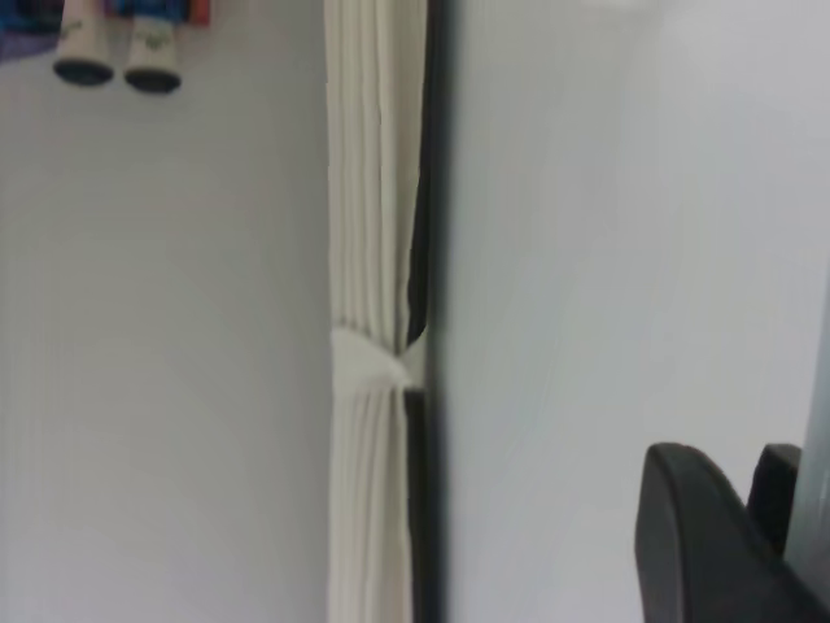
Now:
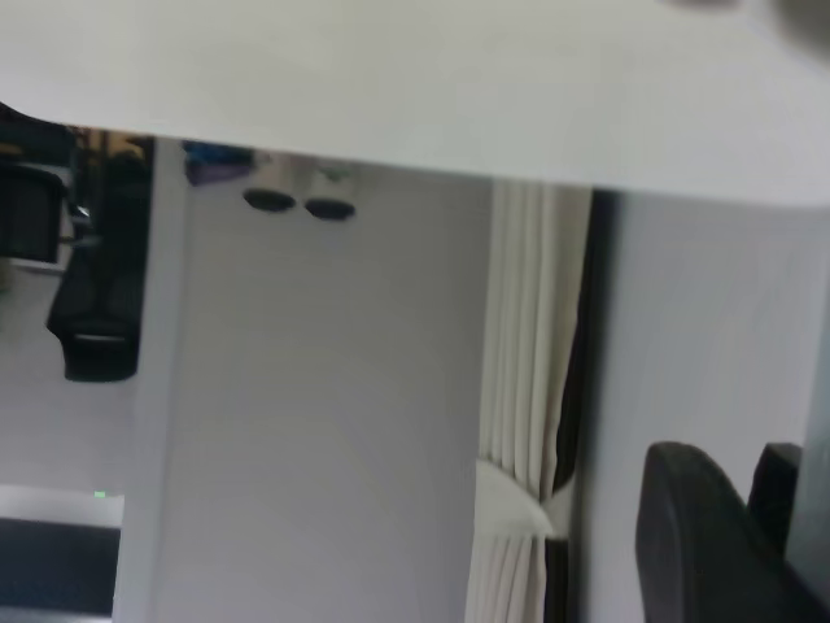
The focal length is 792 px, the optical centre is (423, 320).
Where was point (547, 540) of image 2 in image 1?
[405, 391]
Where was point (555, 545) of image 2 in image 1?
[413, 396]
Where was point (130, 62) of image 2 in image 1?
out of view
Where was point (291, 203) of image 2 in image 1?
[108, 74]
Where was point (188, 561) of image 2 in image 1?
[35, 461]
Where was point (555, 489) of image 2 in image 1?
[410, 342]
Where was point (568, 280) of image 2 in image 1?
[409, 140]
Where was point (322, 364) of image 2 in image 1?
[161, 246]
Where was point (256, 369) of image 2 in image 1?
[87, 256]
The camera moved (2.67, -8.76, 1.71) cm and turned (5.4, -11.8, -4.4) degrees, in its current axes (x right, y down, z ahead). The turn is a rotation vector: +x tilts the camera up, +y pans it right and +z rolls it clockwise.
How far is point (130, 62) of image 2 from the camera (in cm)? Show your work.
Same point in image 1: out of view, so can't triangulate
Depth by eye ≈ 38.6 cm
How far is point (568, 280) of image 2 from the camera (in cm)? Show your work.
Same point in image 1: (409, 140)
Lens distortion: small
Without the rotation = (409, 140) rotated by (-5.4, 11.8, 4.4) degrees = (584, 220)
Shift in y = 220 − 280 = -60 px
Pixels from centre = 220 − 320 = -100 px
Depth = (focal length × move down − pixels from centre × move ahead) ÷ shift = (792 × (-8.76) − (-100) × 1.71) ÷ (-60) = (-6937.92 − (-171)) ÷ (-60) = -6766.92 ÷ (-60) = 112.8 cm
